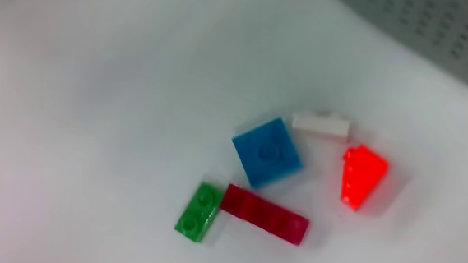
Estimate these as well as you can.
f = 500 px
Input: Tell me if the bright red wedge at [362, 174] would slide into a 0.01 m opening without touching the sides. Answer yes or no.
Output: no
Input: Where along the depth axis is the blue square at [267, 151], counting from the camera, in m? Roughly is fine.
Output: 0.28
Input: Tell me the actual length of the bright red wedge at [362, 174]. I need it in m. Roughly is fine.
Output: 0.03
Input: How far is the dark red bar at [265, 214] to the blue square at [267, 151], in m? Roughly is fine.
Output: 0.04
